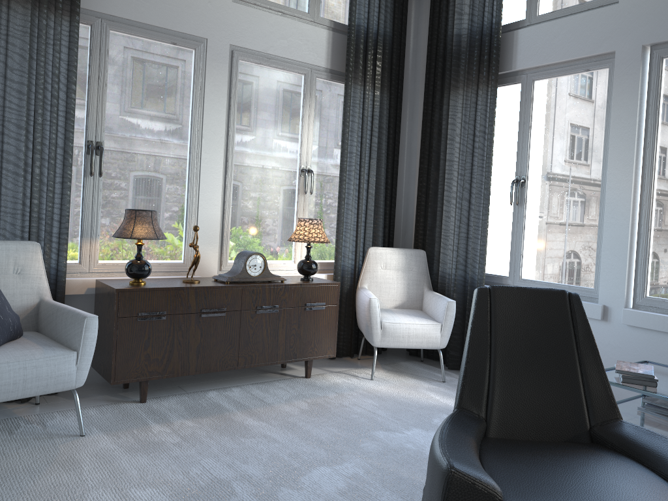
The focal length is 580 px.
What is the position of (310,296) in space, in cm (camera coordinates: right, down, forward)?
(-14, 43, 357)

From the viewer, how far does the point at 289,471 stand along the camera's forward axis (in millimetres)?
2295

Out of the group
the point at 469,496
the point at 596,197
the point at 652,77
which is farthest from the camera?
the point at 596,197

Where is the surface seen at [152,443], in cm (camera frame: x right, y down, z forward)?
(-78, 93, 249)

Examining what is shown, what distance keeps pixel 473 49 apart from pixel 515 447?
302 centimetres

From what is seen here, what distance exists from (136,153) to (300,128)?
1.17 metres

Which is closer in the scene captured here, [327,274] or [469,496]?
[469,496]

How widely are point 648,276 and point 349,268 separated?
1914 millimetres

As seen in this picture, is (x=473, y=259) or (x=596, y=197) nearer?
(x=596, y=197)

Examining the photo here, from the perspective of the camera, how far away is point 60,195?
9.98 feet

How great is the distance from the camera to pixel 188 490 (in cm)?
209

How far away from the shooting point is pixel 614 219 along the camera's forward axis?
10.9ft

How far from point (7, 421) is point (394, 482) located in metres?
1.78

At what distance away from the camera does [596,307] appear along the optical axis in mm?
3357

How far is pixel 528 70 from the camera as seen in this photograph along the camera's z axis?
3.87m

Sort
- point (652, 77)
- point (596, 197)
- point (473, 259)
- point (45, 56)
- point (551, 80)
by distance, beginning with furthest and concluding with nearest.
point (473, 259), point (551, 80), point (596, 197), point (652, 77), point (45, 56)

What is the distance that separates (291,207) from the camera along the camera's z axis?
4.06 m

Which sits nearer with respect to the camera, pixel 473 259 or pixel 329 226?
pixel 473 259

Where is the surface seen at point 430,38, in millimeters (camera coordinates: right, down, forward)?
(737, -1444, 4428)

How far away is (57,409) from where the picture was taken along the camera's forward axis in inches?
112

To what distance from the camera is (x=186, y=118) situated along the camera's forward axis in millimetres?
3567

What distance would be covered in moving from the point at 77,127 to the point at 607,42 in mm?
3073

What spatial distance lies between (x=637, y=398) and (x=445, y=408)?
964 mm
